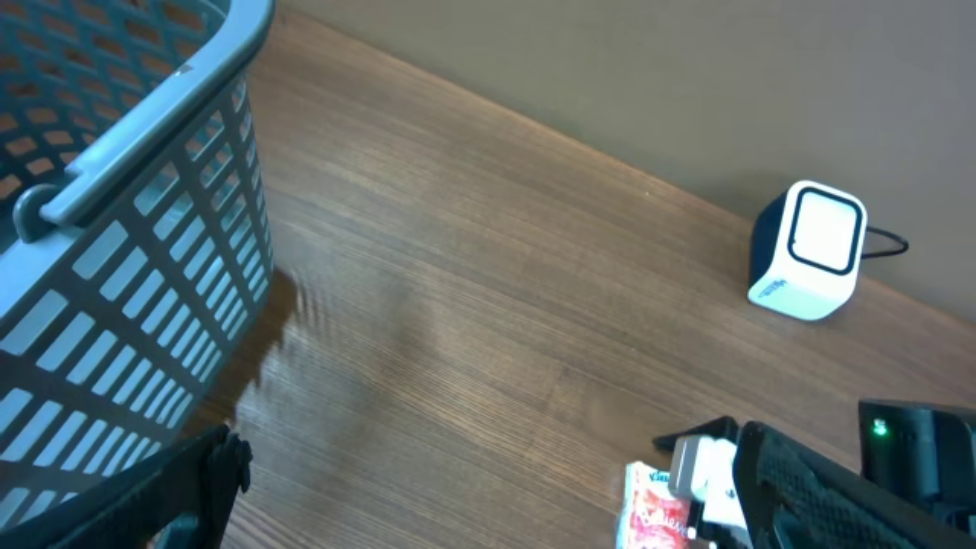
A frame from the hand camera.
### Is a small leftward camera yaw a good way to centre the basket near (138, 266)?
yes

### Which direction of camera yaw, left or right, would take the basket near (138, 266) farther from the middle of the image?
right

### In the camera's view, which direction should the gripper travel to reach the small red packet near (651, 528), left or right?
right

